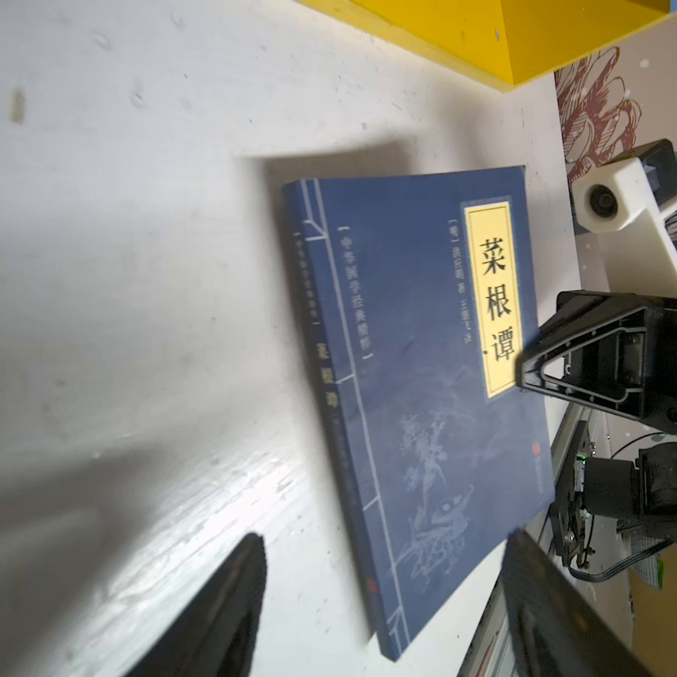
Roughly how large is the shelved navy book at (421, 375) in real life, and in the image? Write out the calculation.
Physical span: about 18.4 cm
Edges: (403, 176), (443, 603)
Apparent span = sqrt((443 - 403)^2 + (603 - 176)^2) = 429 px
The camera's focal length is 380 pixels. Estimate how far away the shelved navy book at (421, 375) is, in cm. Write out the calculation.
Distance = focal length * physical span / apparent span = 380 * 18.4 / 429 = 16.3 cm
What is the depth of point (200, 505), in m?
0.115
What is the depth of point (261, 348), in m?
0.135
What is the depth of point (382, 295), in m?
0.153
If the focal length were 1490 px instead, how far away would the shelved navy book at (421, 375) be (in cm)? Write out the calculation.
Distance = focal length * physical span / apparent span = 1490 * 18.4 / 429 = 63.9 cm
